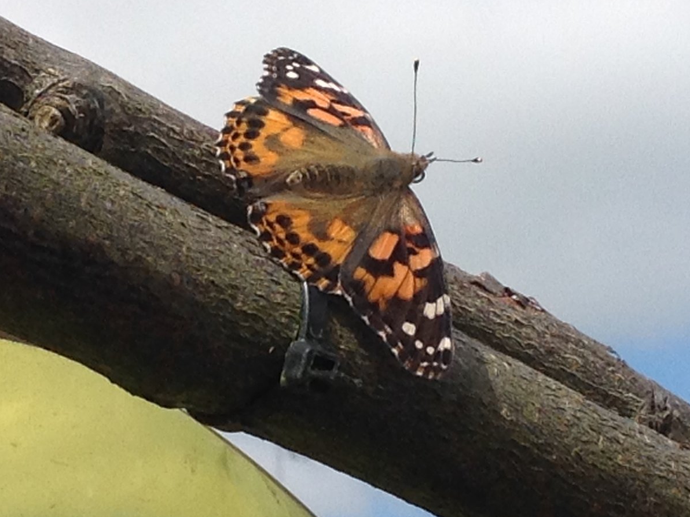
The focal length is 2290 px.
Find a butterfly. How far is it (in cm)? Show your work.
Position in the image: (341, 205)
Edges: (260, 77), (446, 369)
Span in pixels = sqrt((446 - 260)**2 + (369 - 77)**2) = 346 px
Physical span ~ 5.5 cm
Depth = focal length * physical span / span in pixels = 2290 * 5.5 / 346 = 36.4 cm
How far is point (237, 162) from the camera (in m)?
0.361
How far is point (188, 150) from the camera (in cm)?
35.5
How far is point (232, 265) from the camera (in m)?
0.313
